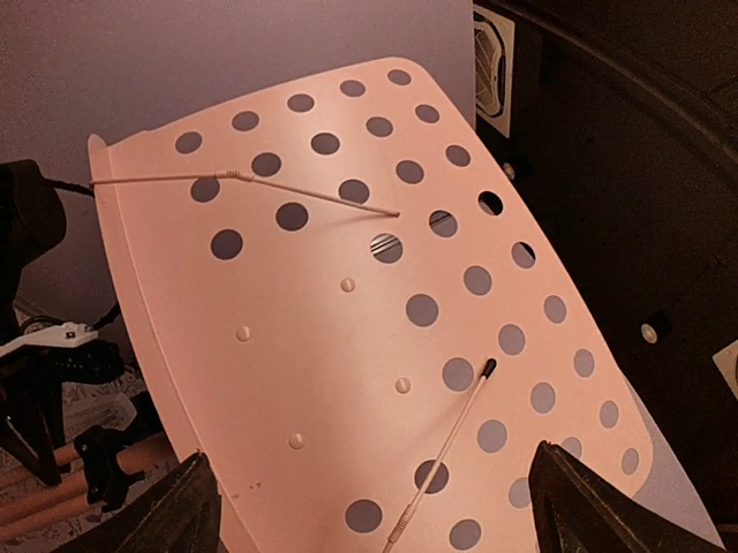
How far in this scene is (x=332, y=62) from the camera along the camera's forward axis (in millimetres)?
538

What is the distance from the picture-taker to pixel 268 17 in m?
0.440

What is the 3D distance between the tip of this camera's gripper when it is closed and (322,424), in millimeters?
111

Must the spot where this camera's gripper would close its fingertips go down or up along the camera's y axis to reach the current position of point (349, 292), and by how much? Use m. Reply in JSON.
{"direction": "up", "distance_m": 0.042}

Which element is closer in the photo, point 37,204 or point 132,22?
point 37,204

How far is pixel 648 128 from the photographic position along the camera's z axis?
6.134 ft

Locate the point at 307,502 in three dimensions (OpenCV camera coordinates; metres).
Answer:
(-0.033, 0.119, 0.179)

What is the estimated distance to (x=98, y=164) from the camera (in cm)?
21.0

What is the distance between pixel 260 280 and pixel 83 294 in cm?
64.9

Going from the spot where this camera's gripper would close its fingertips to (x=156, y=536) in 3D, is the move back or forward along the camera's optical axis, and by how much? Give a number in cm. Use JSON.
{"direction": "back", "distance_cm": 3.4}

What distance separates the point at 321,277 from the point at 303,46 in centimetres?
43.1

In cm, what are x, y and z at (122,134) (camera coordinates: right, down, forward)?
(-35.9, -20.3, 46.6)

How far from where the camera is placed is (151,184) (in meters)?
0.226

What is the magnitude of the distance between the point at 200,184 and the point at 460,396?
0.209m

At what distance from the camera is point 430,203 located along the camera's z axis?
0.852 ft

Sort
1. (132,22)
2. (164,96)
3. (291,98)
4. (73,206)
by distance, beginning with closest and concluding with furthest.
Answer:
(291,98) < (132,22) < (164,96) < (73,206)

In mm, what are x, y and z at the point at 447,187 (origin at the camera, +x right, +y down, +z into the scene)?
(54, -61, 267)

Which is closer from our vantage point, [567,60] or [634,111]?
[634,111]

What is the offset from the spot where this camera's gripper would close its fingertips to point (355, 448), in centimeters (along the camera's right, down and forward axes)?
(-0.9, 4.1, 10.2)

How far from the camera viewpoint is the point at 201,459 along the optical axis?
0.086 metres

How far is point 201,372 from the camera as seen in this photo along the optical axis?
0.633 feet

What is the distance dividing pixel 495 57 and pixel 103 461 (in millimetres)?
2879

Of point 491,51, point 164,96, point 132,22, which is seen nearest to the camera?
point 132,22

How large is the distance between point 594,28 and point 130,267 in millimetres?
2199

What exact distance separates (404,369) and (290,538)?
114 mm

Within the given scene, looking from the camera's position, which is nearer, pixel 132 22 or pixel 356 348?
pixel 356 348

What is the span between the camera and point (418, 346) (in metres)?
0.224
